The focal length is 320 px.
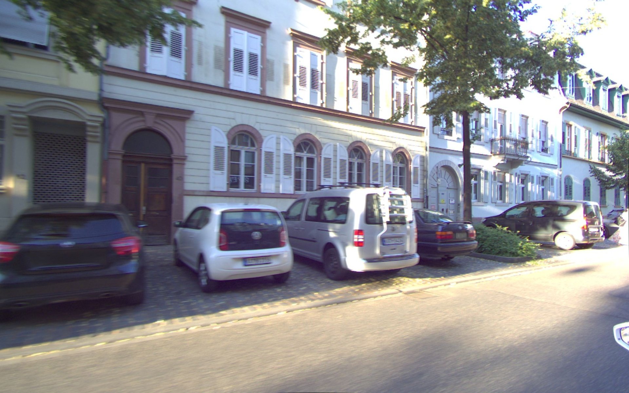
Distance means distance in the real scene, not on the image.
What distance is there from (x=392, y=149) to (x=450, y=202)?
17.5 feet

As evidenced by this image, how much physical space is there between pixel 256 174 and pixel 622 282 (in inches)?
412

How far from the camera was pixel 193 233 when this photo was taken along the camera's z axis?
599 cm

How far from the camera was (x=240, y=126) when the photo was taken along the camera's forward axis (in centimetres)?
1185

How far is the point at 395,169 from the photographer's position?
53.0ft

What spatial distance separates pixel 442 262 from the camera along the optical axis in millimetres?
8432

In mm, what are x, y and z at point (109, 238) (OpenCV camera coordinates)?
(-2729, 507, 4241)

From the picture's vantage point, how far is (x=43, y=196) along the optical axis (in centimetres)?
922

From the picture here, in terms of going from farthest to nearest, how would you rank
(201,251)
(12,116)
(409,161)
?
(409,161) → (12,116) → (201,251)

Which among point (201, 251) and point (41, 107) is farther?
point (41, 107)

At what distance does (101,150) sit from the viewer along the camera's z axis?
9.62 meters

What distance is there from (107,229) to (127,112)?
704 centimetres

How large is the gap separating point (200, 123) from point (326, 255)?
7.08m

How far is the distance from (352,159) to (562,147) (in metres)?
20.4

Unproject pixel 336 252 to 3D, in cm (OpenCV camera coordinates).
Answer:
(39, 102, 635)

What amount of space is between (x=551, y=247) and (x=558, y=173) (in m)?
16.5

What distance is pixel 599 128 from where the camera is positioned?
28.2m

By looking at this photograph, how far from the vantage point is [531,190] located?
878 inches

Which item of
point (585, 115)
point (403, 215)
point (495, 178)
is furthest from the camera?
point (585, 115)

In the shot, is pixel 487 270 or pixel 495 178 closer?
pixel 487 270

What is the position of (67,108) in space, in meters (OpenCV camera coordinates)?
(-6.92, -2.40, 8.97)

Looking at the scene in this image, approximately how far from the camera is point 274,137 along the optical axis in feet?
40.9

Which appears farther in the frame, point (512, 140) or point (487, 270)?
point (512, 140)
